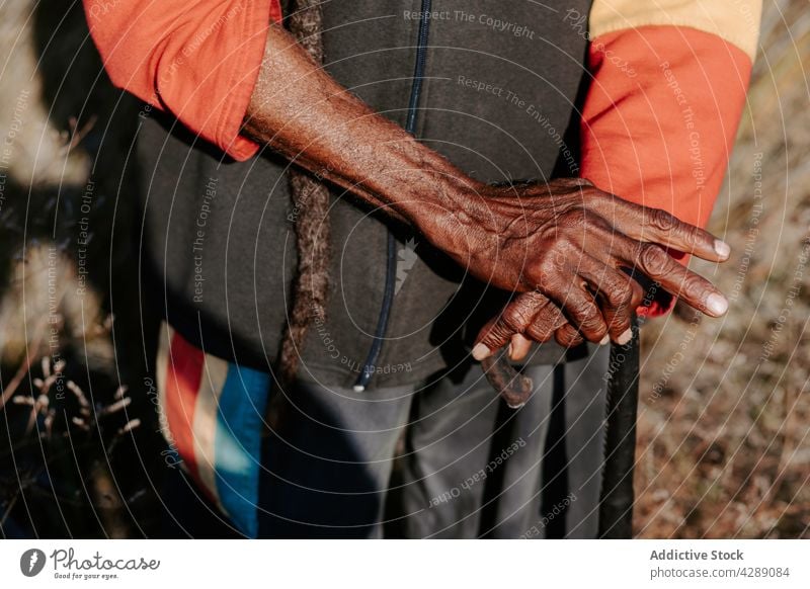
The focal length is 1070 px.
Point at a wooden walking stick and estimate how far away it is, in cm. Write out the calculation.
Pixel: (621, 439)
Endpoints: (615, 538), (633, 320)
Size in pixels = sqrt((633 - 615)**2 + (538 - 320)**2) = 219 px
Real size ~ 14.5 cm
Depth = focal length * real size / size in pixels = 1070 * 14.5 / 219 = 70.8 cm
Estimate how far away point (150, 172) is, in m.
0.681
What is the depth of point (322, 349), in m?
0.676
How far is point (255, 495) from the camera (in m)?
0.728
